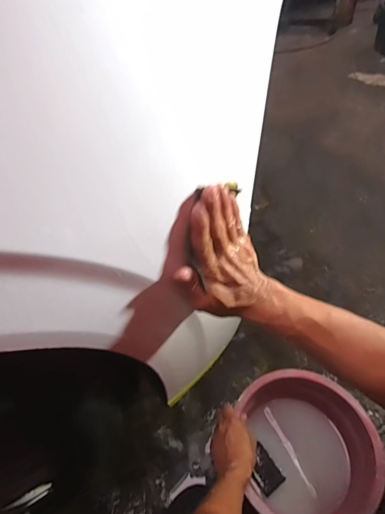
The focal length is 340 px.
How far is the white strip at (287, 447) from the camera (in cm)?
70.9
